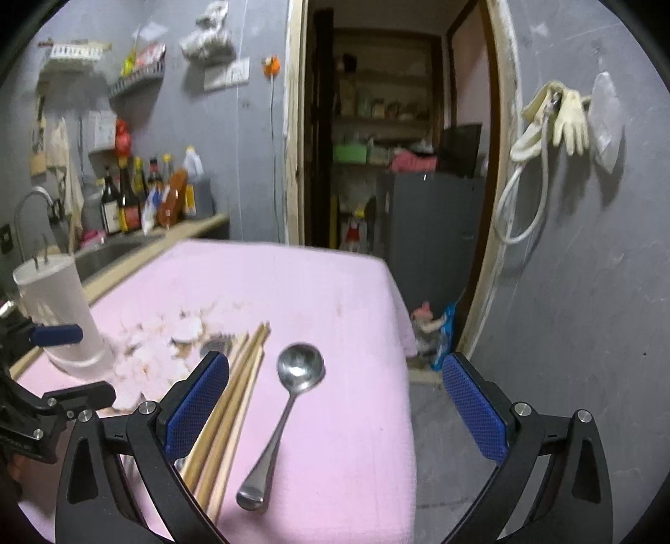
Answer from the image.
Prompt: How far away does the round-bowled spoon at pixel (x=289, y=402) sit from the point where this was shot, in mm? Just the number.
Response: 193

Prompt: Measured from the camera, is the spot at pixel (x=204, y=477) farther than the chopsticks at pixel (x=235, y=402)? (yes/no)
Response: No.

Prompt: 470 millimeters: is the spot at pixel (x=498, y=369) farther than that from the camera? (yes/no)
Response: Yes.

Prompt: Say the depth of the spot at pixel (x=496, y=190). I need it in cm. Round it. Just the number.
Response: 72

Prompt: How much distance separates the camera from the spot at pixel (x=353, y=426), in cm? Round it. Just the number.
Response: 17

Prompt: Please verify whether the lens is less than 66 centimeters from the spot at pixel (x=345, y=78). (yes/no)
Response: No.

